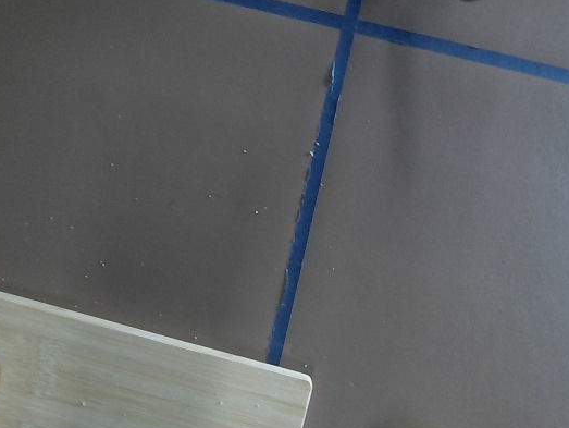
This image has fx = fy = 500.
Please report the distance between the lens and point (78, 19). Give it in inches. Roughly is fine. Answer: Around 14 inches.
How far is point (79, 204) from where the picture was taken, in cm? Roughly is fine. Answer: About 36 centimeters from the camera.
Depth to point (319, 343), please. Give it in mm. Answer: 347 millimeters, roughly.
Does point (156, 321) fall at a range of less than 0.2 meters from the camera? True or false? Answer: false
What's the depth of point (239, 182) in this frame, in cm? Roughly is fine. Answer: Approximately 36 centimeters.
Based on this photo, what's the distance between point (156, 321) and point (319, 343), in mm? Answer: Best guess: 114 millimeters.
